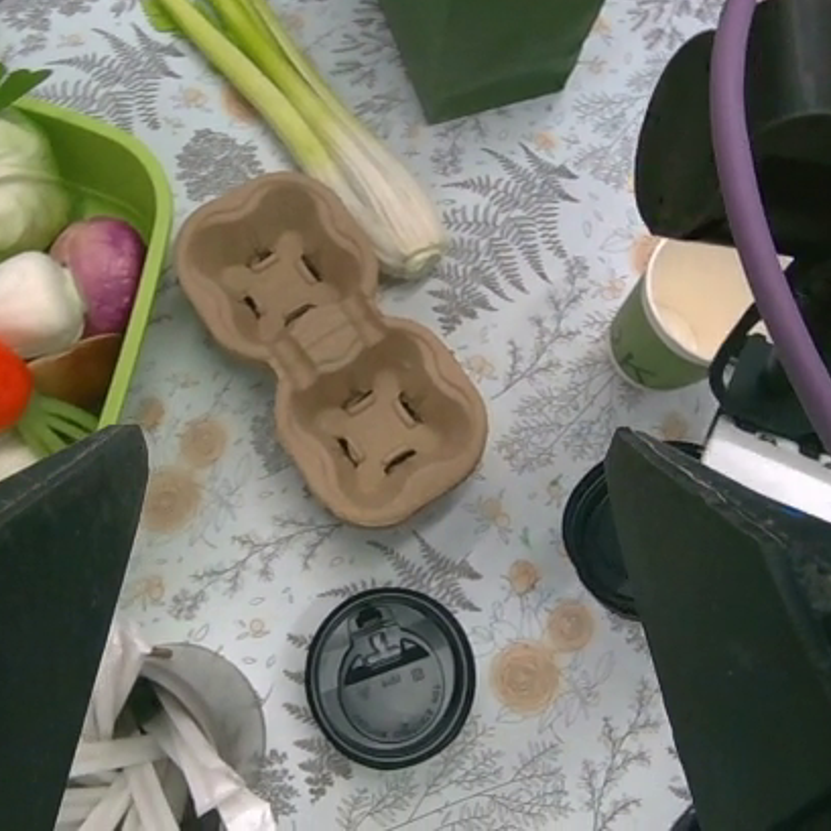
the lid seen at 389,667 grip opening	9.1 centimeters
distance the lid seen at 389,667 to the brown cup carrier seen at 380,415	14.2 centimeters
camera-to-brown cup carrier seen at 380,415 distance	47.9 centimeters
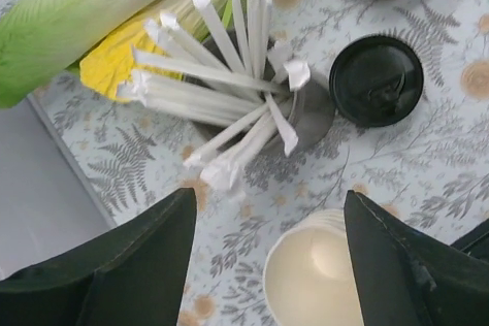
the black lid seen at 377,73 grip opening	9.1 centimeters
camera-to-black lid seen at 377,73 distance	40.8 centimeters
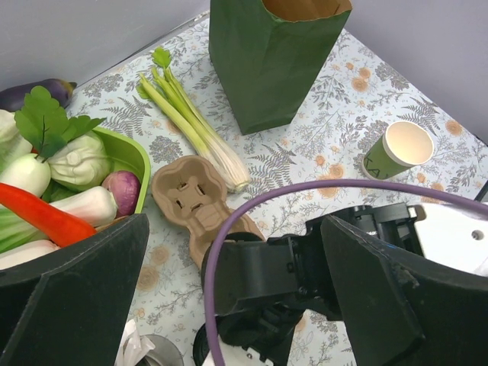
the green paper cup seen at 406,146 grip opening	8.0 centimeters
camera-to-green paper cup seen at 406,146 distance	51.8 centimeters
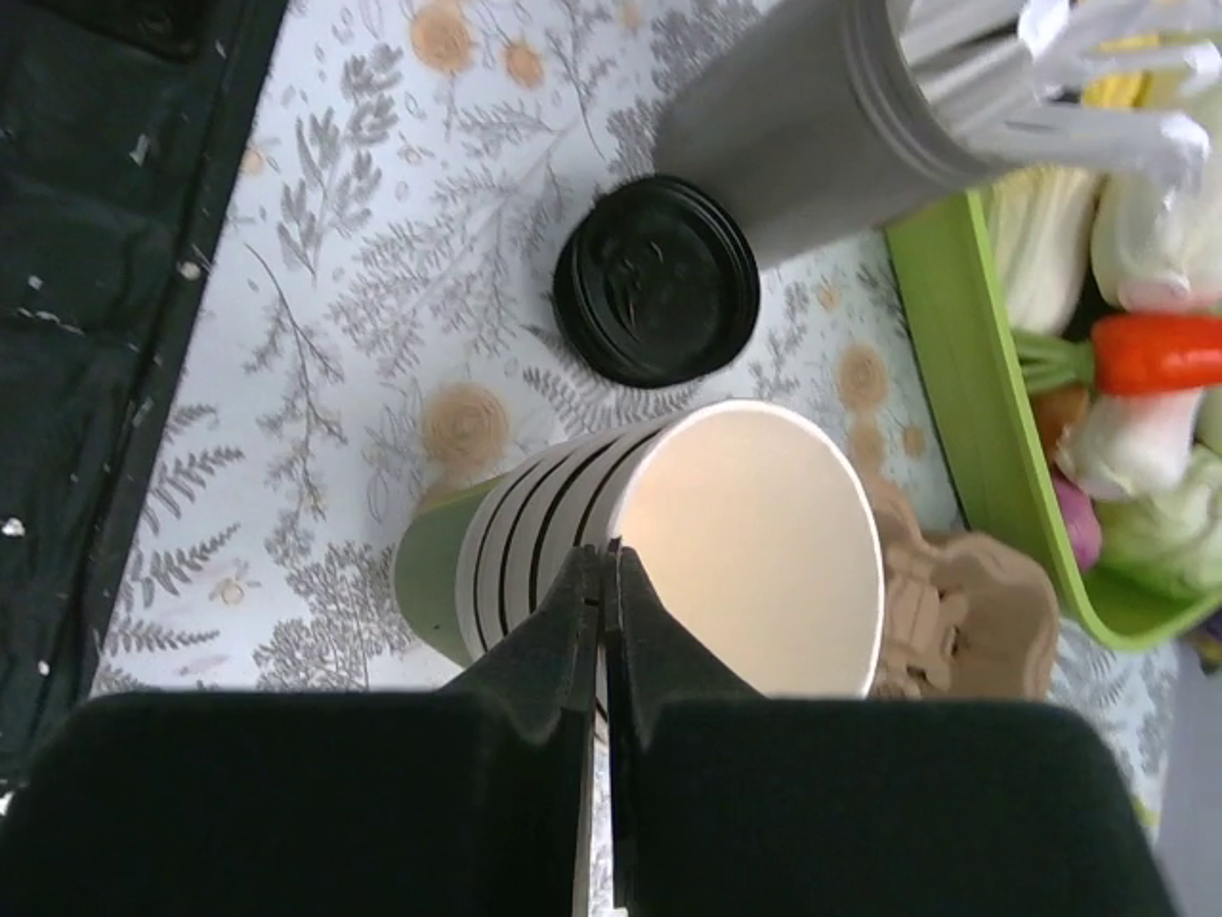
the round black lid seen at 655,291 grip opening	9.6 centimeters
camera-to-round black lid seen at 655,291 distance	33.7 centimeters
